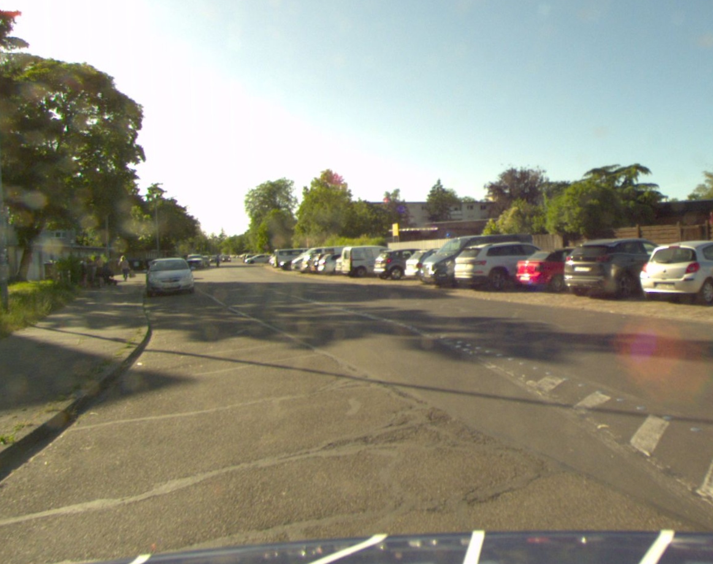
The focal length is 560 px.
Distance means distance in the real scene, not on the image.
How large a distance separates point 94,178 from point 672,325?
34.7m

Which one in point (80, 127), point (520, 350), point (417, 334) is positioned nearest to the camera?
point (520, 350)

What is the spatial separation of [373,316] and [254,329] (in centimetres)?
270

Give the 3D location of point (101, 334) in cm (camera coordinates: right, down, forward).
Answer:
(-520, 108, 1364)

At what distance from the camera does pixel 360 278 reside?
32.3m

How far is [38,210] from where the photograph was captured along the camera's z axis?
100 ft

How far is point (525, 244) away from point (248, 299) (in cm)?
998

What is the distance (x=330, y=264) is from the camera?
37.5 m

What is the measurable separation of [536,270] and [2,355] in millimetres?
12917

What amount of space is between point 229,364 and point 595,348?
5612 mm

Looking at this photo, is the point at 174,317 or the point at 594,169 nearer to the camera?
the point at 174,317

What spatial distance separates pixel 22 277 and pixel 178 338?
29.4 metres

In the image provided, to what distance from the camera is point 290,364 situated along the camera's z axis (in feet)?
29.0

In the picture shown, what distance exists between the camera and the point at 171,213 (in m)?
85.7

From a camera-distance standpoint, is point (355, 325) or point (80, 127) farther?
point (80, 127)

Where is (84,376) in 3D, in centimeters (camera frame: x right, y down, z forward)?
(-364, 129, 903)

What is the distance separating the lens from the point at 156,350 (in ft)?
37.2

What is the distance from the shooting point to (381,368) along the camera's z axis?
8.04m

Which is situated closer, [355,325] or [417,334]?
[417,334]

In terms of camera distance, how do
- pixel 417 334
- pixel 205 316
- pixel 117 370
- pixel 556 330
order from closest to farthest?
pixel 117 370 → pixel 556 330 → pixel 417 334 → pixel 205 316

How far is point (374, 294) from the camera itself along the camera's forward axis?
2084cm

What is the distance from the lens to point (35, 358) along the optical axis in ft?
35.0

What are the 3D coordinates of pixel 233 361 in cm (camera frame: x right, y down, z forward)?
(-175, 122, 942)
